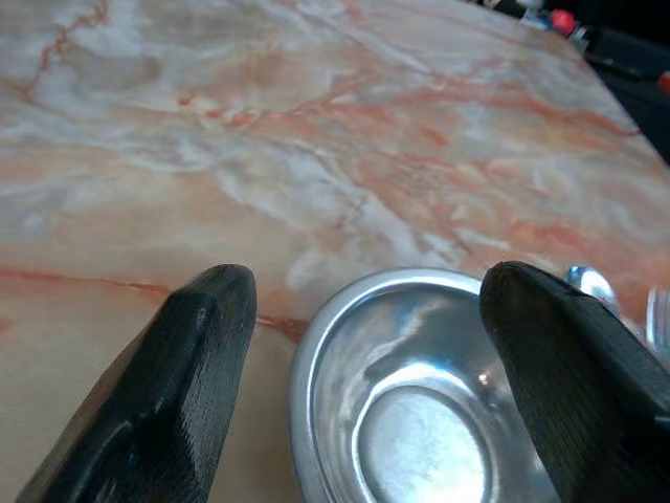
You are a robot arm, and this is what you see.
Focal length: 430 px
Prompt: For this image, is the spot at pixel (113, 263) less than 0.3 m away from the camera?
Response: Yep.

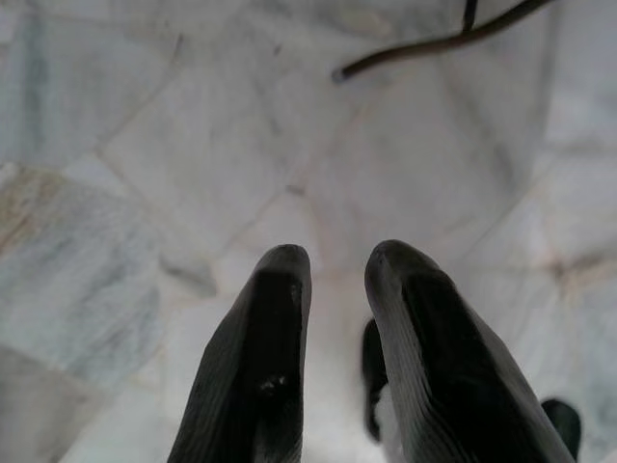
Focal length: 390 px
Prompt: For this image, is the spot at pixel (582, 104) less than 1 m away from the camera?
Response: Yep.

